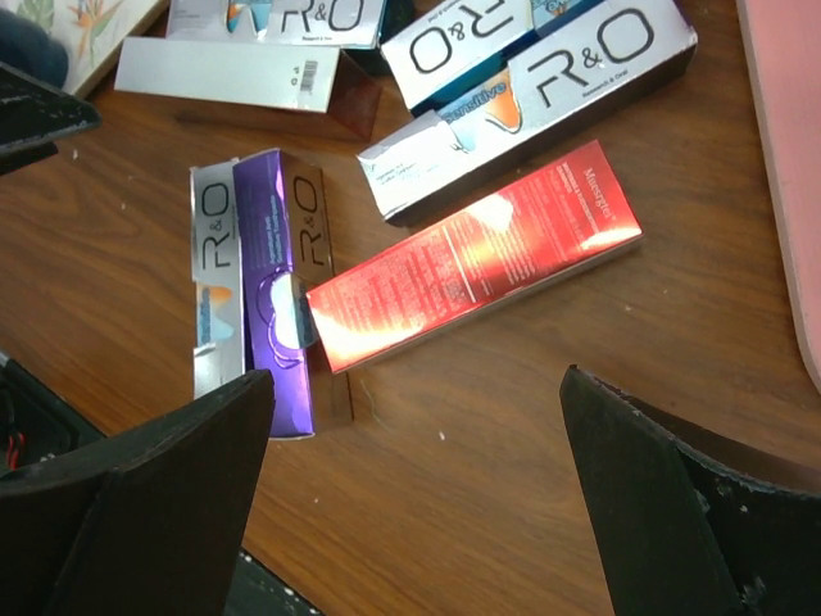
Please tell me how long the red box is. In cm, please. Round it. I'd say 19 centimeters.
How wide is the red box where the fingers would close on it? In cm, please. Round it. 6 centimeters
